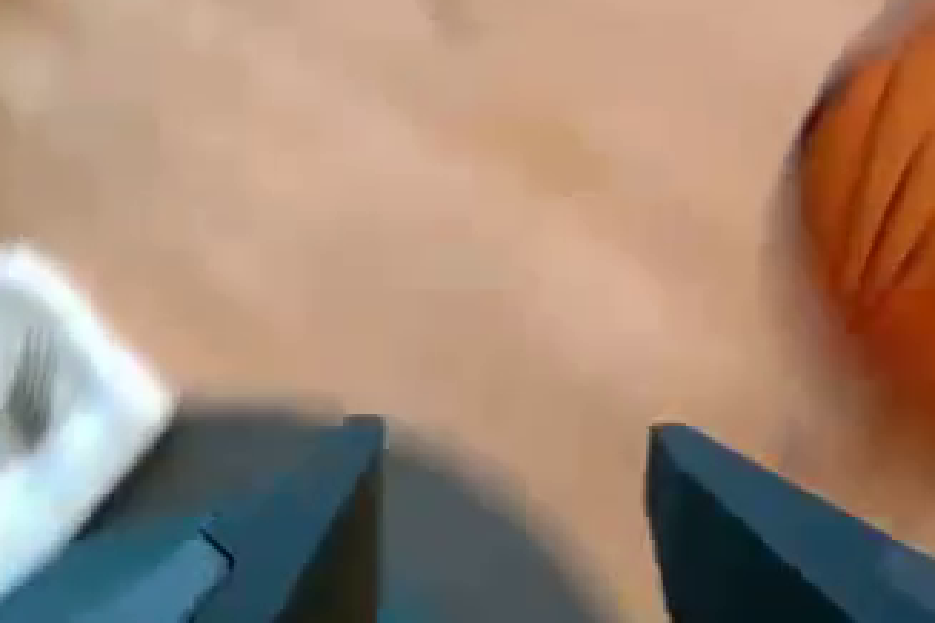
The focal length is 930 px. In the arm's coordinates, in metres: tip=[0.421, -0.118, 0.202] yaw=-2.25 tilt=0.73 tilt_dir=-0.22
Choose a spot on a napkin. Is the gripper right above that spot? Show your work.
Napkin: at (1, 521)
Going straight down, the gripper lands at: (711, 535)
Gap right in the image ~ -0.290 m
Gap up in the image ~ 0.007 m
Image right, in the arm's axes = (cos(yaw), sin(yaw)) = (cos(-2.25), sin(-2.25)) = (-0.628, -0.778)
Image up, in the arm's axes = (-sin(yaw), cos(yaw)) = (0.778, -0.628)
Move = gap right * image right + gap up * image up = -0.290 * (-0.628, -0.778) + 0.007 * (0.778, -0.628) = (0.188, 0.221) m
Goal = tip + move = (0.421, -0.118) + (0.188, 0.221) = (0.609, 0.103) m
Length of the move = sqrt(0.188**2 + 0.221**2) = 0.290 m
Lined up (within 0.02 m)? 0.290 >= 0.02, so no
